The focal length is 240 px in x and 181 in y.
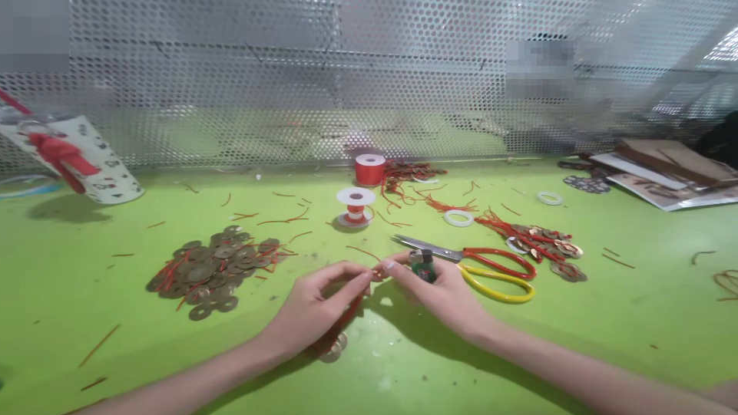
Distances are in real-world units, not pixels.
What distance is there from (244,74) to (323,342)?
82.9 cm

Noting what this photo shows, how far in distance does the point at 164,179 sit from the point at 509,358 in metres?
0.67

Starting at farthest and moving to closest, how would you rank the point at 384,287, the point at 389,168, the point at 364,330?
the point at 389,168 → the point at 384,287 → the point at 364,330

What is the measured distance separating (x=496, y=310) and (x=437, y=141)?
0.71m

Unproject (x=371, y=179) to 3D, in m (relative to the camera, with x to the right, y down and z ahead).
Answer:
(0.007, -0.081, 0.520)

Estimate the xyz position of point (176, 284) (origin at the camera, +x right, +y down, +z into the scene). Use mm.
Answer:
(-234, 125, 295)

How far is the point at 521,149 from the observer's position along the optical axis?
77.2cm

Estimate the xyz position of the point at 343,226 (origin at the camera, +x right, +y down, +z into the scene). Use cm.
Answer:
(-4.2, 4.2, 40.5)

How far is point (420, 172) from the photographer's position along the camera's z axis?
0.59m

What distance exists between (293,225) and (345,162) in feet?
0.97

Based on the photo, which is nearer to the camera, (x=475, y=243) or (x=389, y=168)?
(x=475, y=243)

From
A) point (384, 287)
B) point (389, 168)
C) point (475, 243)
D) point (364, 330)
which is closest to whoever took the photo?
point (364, 330)

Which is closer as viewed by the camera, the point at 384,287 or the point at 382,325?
the point at 382,325

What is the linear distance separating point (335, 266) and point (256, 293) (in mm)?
124

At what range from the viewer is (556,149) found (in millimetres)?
772

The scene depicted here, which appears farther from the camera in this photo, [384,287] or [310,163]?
[310,163]

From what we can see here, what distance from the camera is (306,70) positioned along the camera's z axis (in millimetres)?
663

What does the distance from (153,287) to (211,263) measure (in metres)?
0.07

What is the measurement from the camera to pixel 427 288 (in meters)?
0.22

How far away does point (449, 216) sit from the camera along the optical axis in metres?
0.44

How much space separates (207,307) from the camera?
0.27 meters

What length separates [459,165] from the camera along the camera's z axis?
64.2cm

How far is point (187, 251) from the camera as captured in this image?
0.34m
